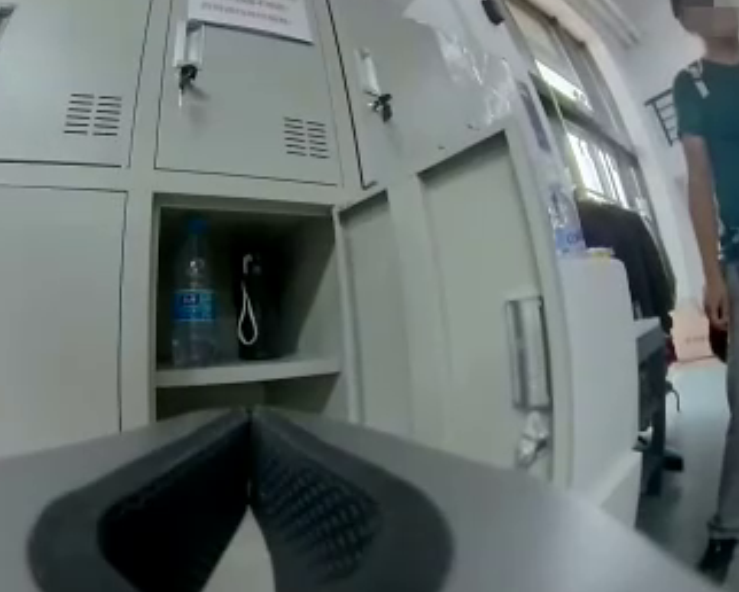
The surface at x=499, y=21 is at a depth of 1996 millimetres.
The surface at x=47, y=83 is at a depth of 247 millimetres.
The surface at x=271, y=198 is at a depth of 413 millimetres.
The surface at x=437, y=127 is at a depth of 617 millimetres.
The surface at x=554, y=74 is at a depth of 3219 millimetres.
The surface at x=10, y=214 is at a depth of 226 millimetres.
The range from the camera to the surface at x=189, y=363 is 441 millimetres.
